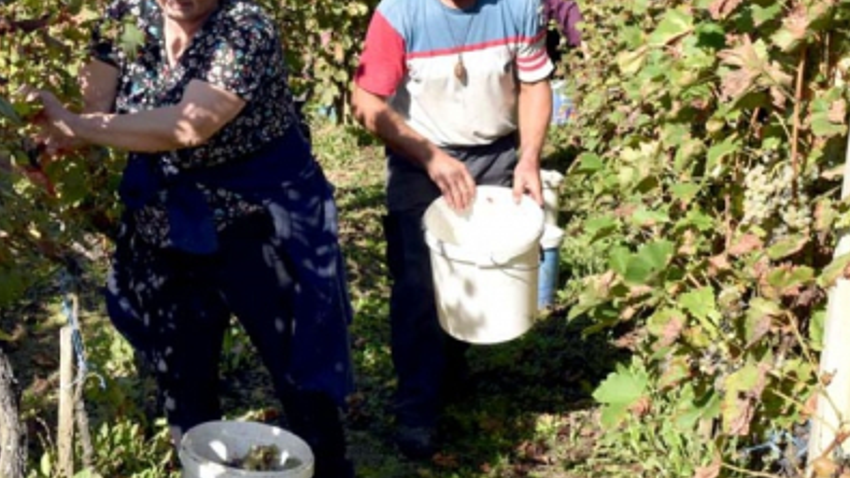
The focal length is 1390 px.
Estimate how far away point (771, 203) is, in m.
2.994
